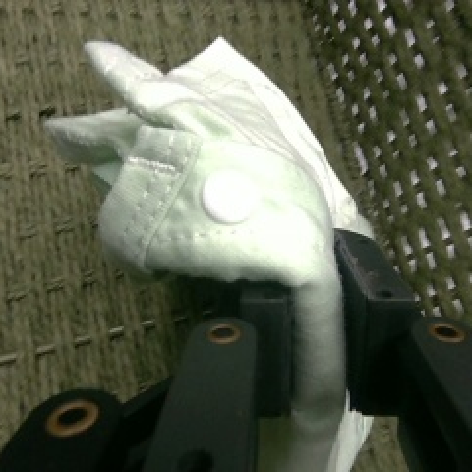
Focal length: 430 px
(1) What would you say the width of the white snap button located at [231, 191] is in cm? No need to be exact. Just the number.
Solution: 1
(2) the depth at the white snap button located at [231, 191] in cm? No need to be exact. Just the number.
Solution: 8
